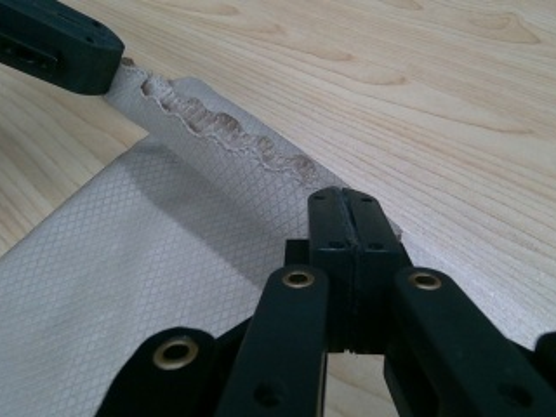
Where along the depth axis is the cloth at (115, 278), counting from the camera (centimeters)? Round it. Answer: 16
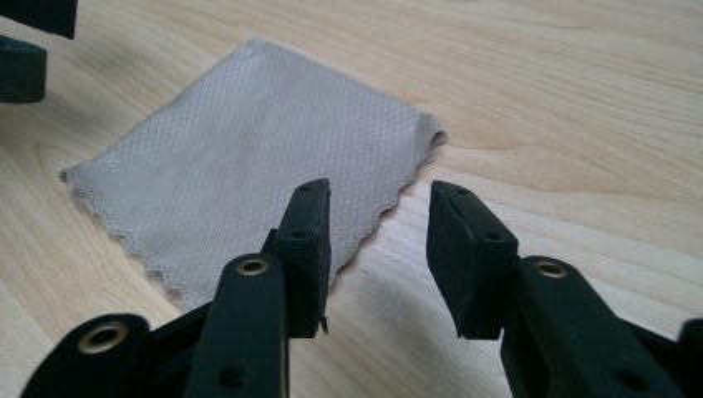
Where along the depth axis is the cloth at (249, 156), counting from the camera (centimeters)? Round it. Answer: 17
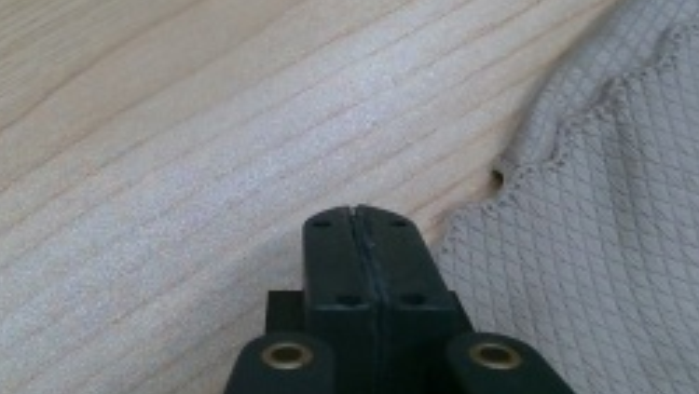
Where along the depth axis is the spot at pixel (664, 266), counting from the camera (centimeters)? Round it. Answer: 12
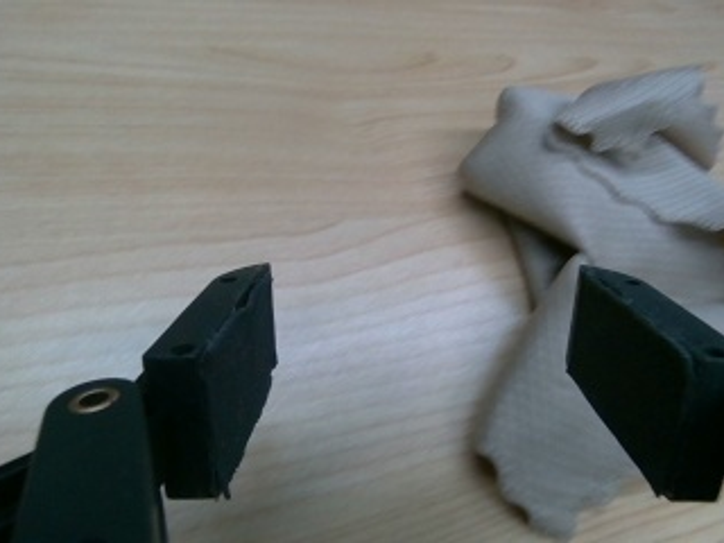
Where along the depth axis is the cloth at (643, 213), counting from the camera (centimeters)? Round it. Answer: 15
